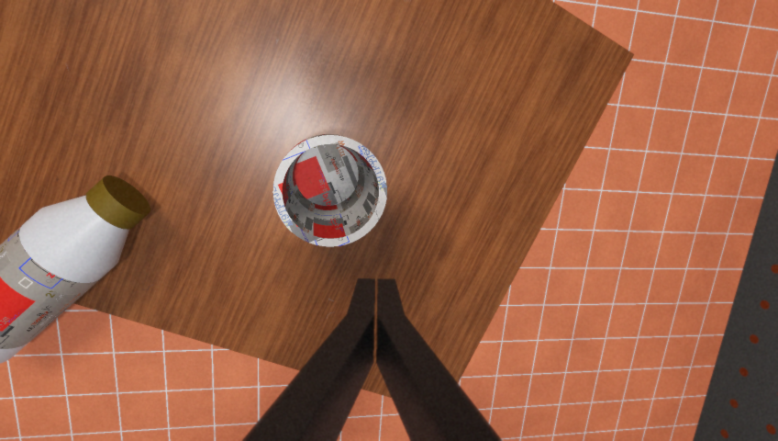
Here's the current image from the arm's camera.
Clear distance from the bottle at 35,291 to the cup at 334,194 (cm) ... 7.9 centimeters
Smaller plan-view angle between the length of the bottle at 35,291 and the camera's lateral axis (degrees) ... 40 deg
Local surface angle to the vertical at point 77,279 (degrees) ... 44 deg
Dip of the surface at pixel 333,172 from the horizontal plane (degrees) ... 0 deg
